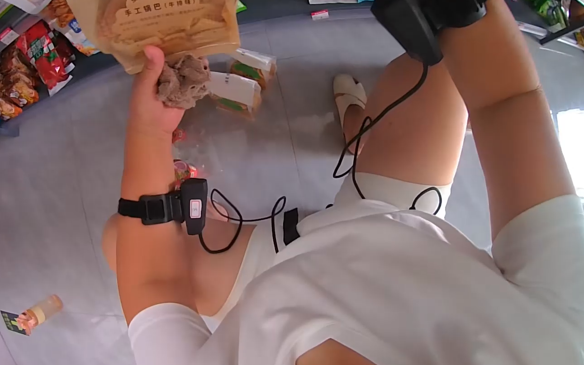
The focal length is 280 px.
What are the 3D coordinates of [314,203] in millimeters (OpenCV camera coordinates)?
(65, 61, 814)

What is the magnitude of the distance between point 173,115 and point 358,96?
0.625 m

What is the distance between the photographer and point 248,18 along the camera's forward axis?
724 mm

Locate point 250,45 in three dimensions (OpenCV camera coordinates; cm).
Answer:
(-11.9, -43.9, 80.4)

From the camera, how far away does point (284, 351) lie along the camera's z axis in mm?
202

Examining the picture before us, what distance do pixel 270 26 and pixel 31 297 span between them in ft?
4.932

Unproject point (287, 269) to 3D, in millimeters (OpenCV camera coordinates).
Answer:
(-3, 104, 322)

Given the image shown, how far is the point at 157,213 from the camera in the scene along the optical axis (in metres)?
0.298

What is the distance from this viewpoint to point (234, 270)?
1.390ft

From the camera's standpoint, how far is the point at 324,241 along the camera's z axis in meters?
0.350

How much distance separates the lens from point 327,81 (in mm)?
904

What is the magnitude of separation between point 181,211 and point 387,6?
1.026 feet

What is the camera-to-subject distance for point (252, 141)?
0.840 meters

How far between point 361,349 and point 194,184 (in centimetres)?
25.9

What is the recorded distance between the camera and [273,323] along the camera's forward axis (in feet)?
0.807

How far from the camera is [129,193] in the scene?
292 millimetres
